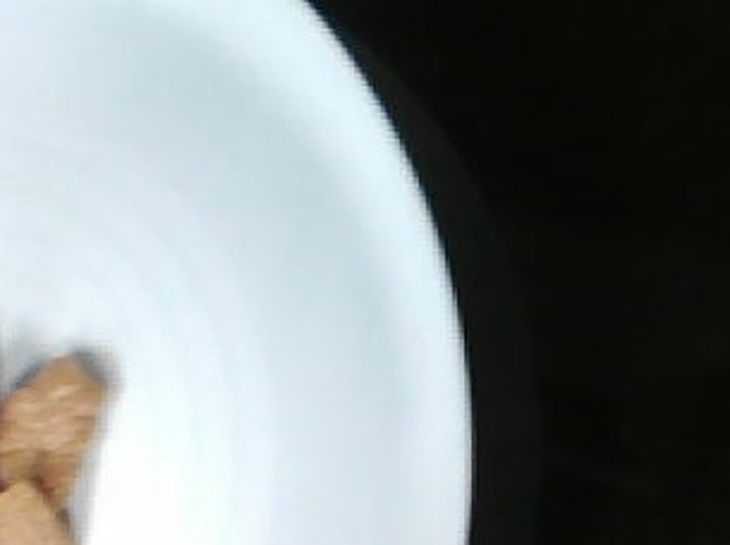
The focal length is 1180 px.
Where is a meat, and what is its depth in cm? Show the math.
Location: (44, 426)
Edges: (24, 481), (71, 358)
Span in the image = sqrt((71 - 24)^2 + (481 - 358)^2) = 132 px
Actual span: about 2.1 cm
Distance from the camera = focal length * actual span / span in the image = 1180 * 2.1 / 132 = 18.8 cm
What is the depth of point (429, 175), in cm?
17.7
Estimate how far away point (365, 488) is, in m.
0.17
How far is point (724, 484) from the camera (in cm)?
16.2
